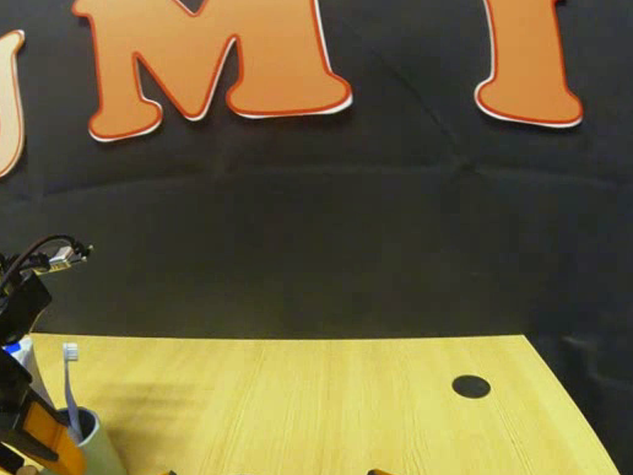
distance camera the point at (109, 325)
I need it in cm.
61.2 centimetres
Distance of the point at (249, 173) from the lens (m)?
0.504 metres
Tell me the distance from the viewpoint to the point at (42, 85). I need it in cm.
46.7 centimetres
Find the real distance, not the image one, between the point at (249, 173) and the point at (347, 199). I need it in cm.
13.2 centimetres
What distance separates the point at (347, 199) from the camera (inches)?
19.9 inches
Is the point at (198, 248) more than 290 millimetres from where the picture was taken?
Yep
